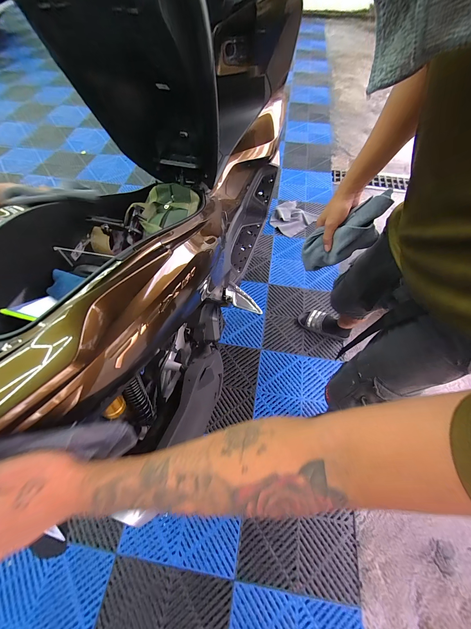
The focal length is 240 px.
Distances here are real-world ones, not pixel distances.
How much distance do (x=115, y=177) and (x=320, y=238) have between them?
209.7 centimetres

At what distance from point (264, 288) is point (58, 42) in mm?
1113

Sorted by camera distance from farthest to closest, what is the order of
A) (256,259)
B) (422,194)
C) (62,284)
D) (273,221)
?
1. (273,221)
2. (256,259)
3. (62,284)
4. (422,194)

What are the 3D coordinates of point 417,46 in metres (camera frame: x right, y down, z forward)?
(0.103, -0.152, 0.137)

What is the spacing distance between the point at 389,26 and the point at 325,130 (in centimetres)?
272.2

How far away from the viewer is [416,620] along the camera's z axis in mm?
775

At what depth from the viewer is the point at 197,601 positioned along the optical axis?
2.624 ft

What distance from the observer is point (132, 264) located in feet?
1.312

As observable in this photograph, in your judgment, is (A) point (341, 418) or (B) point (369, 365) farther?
(B) point (369, 365)

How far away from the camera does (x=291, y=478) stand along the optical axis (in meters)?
0.206

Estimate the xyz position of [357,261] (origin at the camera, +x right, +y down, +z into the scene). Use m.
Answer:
(0.331, -0.143, 0.658)

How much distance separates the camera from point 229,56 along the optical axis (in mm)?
760

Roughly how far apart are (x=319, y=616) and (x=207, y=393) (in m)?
0.828

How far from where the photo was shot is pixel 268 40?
730 millimetres

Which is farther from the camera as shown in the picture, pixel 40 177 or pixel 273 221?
pixel 40 177

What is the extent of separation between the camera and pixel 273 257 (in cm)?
152.5

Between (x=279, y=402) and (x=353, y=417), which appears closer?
(x=353, y=417)

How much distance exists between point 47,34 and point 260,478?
779 millimetres

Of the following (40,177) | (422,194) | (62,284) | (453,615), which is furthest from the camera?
(40,177)

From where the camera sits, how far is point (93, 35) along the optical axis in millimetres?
437

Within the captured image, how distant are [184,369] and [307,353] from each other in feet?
2.231

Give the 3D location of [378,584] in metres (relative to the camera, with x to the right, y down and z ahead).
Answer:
(0.483, 0.910, 0.817)

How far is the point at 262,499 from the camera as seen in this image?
20.4cm
